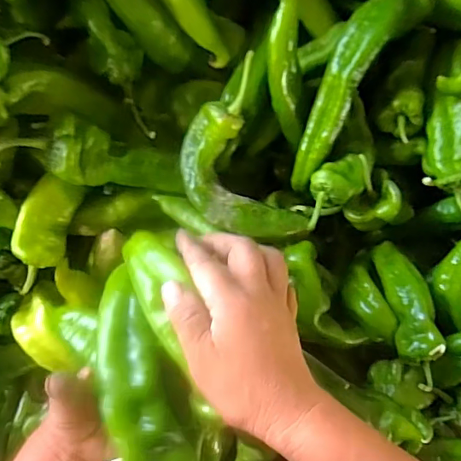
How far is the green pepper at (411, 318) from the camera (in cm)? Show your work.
Opposite edges: (389, 242), (430, 384)
Physical size ≈ 14.0 cm
Size in the image = sqrt((430 - 389)^2 + (384 - 242)^2) = 148 px
Focal length ≈ 480 px
Distance = focal length * physical size / size in the image = 480 * 14.0 / 148 = 45.4 cm
